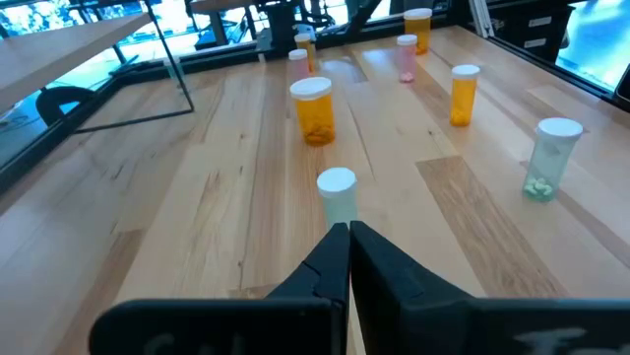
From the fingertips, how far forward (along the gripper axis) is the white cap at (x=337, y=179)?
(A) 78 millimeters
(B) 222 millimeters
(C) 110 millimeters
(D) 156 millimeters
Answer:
(C)
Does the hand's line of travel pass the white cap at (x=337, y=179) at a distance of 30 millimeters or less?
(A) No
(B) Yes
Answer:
(B)
